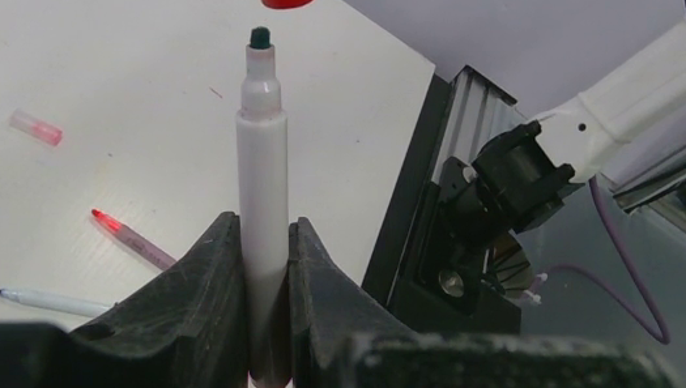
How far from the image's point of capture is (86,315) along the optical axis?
1.236 feet

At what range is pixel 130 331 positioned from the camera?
7.3 cm

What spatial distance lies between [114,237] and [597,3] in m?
0.63

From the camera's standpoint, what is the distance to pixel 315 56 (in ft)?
2.20

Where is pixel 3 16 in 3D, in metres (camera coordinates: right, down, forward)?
(-0.303, -0.158, 0.468)

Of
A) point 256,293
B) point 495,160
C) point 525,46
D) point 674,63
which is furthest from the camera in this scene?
point 525,46

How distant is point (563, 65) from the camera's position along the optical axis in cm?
78.8

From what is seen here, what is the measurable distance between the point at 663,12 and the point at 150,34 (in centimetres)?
60.1

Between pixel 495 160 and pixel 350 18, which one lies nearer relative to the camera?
pixel 495 160

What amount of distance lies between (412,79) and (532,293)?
30.6 cm

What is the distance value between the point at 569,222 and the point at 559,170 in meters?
0.28

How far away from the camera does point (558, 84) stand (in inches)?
31.77

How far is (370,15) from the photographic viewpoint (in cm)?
81.7

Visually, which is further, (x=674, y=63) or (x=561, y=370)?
(x=674, y=63)

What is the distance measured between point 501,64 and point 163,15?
474mm

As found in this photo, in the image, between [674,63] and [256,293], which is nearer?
[256,293]

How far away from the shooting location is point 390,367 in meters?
0.03

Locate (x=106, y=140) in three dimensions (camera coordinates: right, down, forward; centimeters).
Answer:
(-19.9, -4.5, 45.8)

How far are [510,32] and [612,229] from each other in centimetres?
29.1

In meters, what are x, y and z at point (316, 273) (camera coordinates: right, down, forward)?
(-0.005, 0.014, 0.101)

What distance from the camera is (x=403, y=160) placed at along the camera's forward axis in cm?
65.1

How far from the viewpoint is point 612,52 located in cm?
75.5

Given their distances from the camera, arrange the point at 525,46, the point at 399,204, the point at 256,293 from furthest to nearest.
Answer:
the point at 525,46 > the point at 399,204 > the point at 256,293
